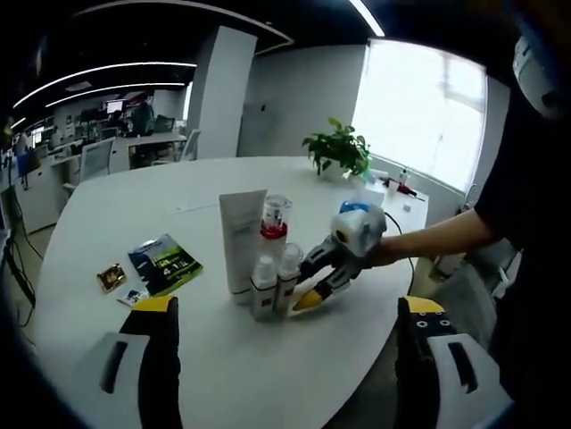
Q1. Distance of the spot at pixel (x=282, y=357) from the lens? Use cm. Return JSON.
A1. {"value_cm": 20}

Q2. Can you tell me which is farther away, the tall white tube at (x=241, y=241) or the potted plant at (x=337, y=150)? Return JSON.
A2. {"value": "potted plant"}

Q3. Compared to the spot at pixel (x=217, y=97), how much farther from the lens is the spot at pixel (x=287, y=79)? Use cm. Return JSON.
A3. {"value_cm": 41}

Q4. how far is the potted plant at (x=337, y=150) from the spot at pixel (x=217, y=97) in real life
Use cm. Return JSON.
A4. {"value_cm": 239}

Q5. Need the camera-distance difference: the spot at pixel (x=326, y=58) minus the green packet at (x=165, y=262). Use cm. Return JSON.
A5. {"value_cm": 187}

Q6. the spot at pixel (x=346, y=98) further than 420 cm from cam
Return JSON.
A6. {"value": false}

